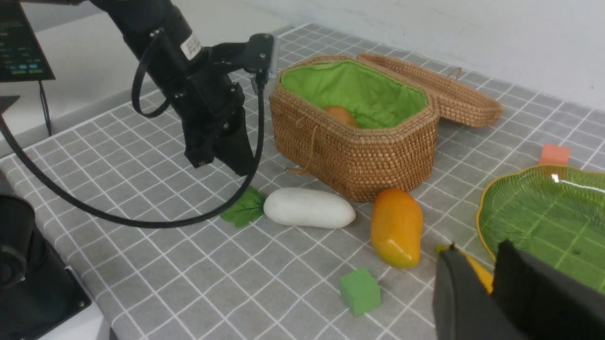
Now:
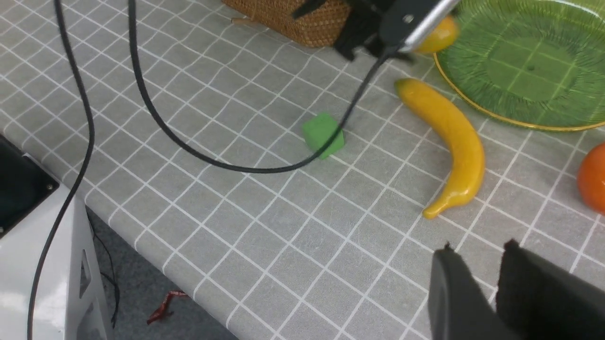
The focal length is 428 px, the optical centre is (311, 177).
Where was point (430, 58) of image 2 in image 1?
[472, 228]
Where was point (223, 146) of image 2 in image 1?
[258, 286]
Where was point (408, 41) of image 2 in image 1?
moved
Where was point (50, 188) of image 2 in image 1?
[82, 305]
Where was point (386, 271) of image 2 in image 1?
out of view
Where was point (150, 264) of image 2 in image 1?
out of view
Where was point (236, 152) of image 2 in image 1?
[269, 296]
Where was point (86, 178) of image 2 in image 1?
[118, 300]
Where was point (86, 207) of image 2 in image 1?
[111, 330]
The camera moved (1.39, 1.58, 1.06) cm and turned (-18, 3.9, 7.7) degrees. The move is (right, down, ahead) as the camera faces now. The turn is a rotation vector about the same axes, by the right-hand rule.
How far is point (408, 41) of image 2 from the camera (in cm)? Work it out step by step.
Same point in image 1: it moved, so can't triangulate
Depth by eye ≈ 36.0 cm
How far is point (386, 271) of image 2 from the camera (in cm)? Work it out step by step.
Same point in image 1: out of view, so can't triangulate
Depth by eye ≈ 43.1 cm
